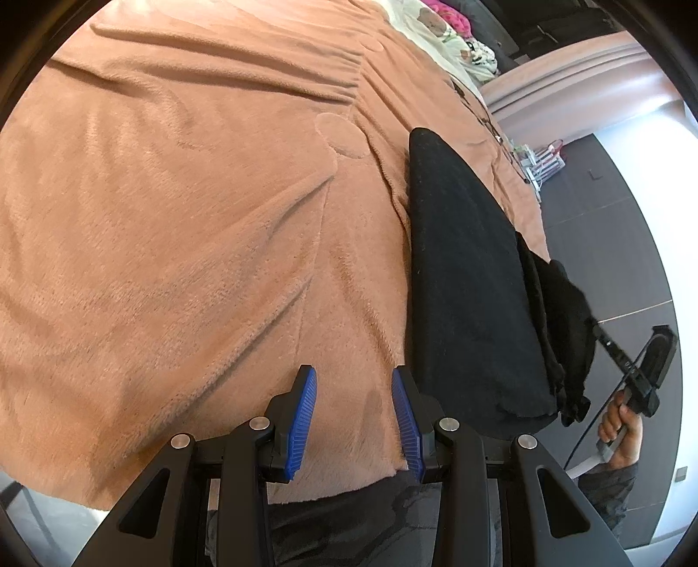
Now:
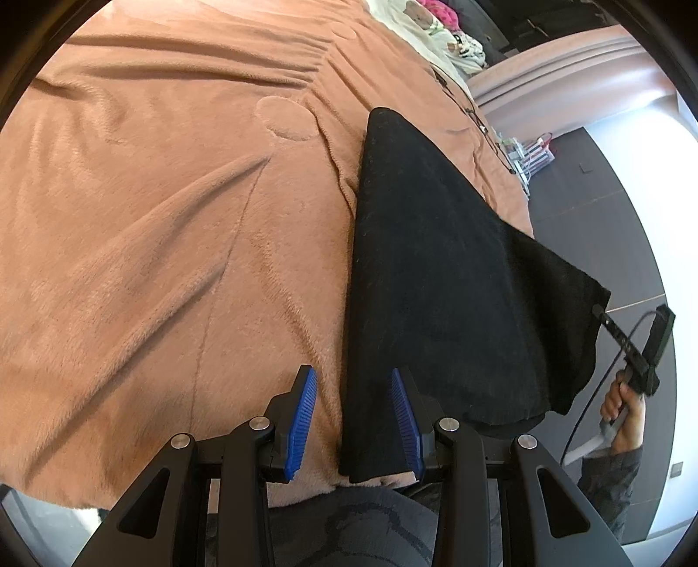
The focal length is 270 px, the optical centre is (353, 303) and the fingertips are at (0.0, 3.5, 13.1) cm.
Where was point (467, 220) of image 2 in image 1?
[493, 232]
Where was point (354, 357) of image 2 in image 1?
[421, 355]
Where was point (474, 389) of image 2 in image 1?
[505, 383]
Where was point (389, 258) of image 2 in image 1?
[442, 269]
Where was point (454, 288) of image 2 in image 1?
[489, 295]
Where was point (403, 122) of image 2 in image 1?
[441, 142]
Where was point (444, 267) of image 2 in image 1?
[482, 276]
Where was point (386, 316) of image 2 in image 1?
[444, 319]
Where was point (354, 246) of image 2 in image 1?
[412, 259]
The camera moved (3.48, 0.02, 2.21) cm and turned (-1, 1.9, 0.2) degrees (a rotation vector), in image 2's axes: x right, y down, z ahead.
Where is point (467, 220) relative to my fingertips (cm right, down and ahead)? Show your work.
In image 1: (493, 232)
Lens distortion: too large to triangulate
Depth by eye ≈ 22.5 cm
Right of the camera ≈ 10.5 cm
Down from the camera ≈ -7.7 cm
From the fingertips = (right, down, depth) - fingertips = (10.5, -7.7, 22.5) - (0.0, 3.5, 13.1) = (10.5, -11.2, 9.4) cm
Between the fingers? no
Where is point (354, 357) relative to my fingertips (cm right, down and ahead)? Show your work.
In image 1: (421, 355)
Lens distortion: small
With the camera's turn undone = (421, 355) rotated by (1, -1.9, -0.2) degrees = (412, 350)
Shift in x = 412 - 354 = 58 px
Pixels from centre = 412 - 353 = 59 px
Depth = (focal length · move right - pixels from centre · move ahead) / shift = (270 · 3.48 - 59 · 2.21) / 58 = (939.6 - 130.39) / 58 = 809.21 / 58 = 14.0 cm
Right of the camera = (x - centre x) · depth / focal length = (354 - 353) · 14.0 / 270 = 0.1 cm
Down from the camera = (y - centre y) · depth / focal length = (357 - 303) · 14.0 / 270 = 2.8 cm
From the fingertips = (right, down, depth) - fingertips = (0.1, 2.8, 14.0) - (0.0, 3.5, 13.1) = (0.1, -0.7, 0.9) cm
Between the fingers? maybe
